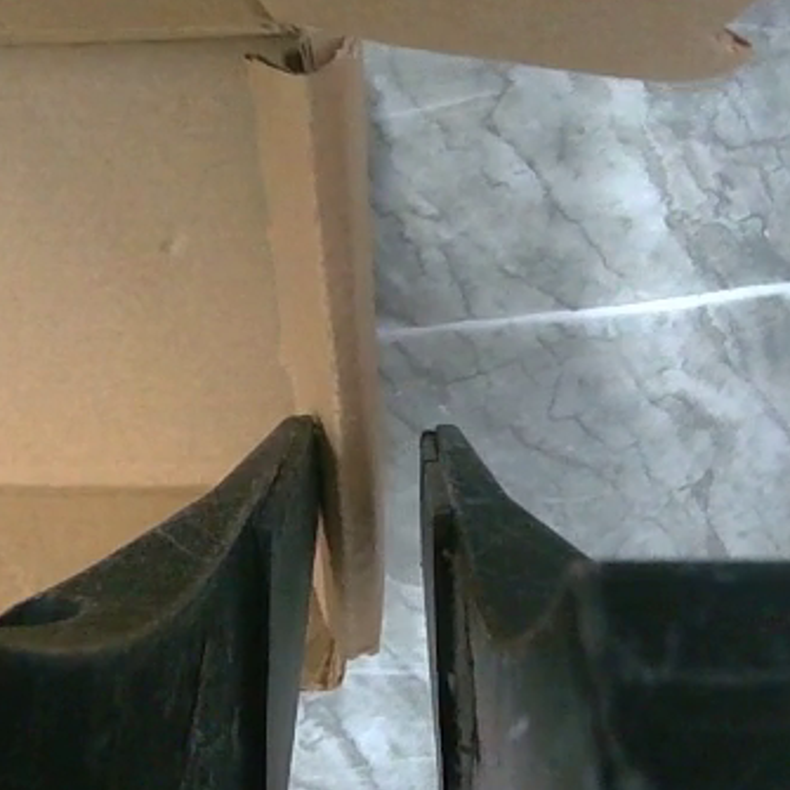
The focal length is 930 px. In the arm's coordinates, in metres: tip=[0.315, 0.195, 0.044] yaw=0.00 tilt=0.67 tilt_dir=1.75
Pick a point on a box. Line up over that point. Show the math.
Box: at (3, 239)
Spot straight below the gripper: (392, 421)
Offset right in the image ≈ -0.078 m
Offset up in the image ≈ 0.026 m
Image right, in the arm's axes = (cos(yaw), sin(yaw)) = (cos(0.00), sin(0.00)) = (1.000, 0.000)
Image up, in the arm's axes = (-sin(yaw), cos(yaw)) = (0.000, 1.000)
Move = offset right × image right + offset up × image up = -0.078 × (1.000, 0.000) + 0.026 × (0.000, 1.000) = (-0.078, 0.026) m
Goal = tip + move = (0.315, 0.195) + (-0.078, 0.026) = (0.237, 0.221) m
Length of the move = √((-0.078)² + 0.026²) = 0.082 m
Lined up before moving (within 0.02 m)? 0.082 ≥ 0.02, so no
